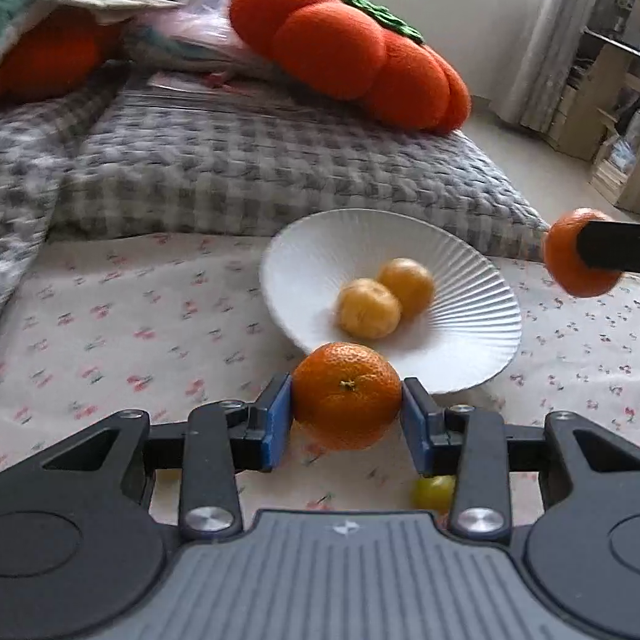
Prompt: Stitching this image onto the right end of a panorama, would the white ribbed plate near (467, 338) sit nearer the stitch line than the far edge?
Response: No.

Prompt: In a horizontally flipped print of this photo, which half, left or right, should you tell a friend to check for the part of the white ribbed plate near (467, 338)?
Response: Left.

Prompt: Taking min over x of the image's centre point and the cherry-print cloth near (162, 324), which would be picked, the centre or the object?
Response: The object.

